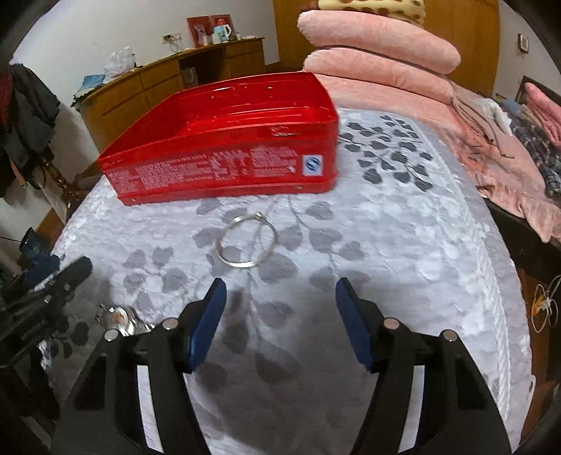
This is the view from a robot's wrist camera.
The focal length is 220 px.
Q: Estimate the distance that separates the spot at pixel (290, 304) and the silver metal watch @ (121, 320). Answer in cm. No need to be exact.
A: About 12 centimeters, straight-line.
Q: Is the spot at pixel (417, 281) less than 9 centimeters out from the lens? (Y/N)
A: N
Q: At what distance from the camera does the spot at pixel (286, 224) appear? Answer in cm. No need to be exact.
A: Around 17 centimeters.
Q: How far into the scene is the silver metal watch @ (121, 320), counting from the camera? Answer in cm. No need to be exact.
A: Maybe 11 centimeters.
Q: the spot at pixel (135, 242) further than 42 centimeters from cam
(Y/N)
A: N
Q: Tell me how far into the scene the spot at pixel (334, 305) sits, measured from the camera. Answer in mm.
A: Approximately 126 millimeters.
